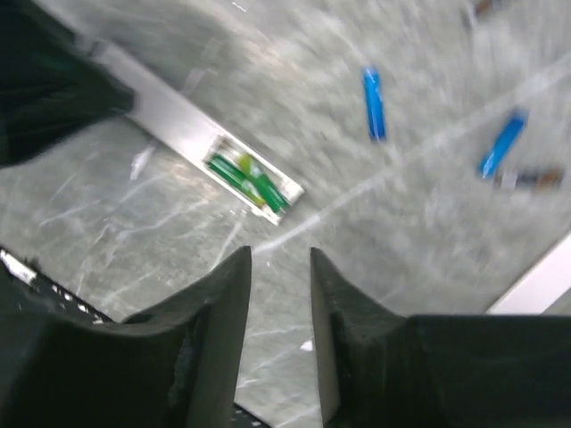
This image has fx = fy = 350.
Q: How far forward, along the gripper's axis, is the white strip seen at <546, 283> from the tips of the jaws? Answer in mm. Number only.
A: 36
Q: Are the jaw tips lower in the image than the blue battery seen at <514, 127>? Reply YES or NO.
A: YES
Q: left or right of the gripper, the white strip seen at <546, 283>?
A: right
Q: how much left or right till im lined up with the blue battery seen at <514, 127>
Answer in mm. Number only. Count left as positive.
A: -144
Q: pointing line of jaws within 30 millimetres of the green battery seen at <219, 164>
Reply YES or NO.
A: NO
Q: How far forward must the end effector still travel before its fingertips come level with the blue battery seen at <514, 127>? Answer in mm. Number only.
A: 101
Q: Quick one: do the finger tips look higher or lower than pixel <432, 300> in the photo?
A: higher
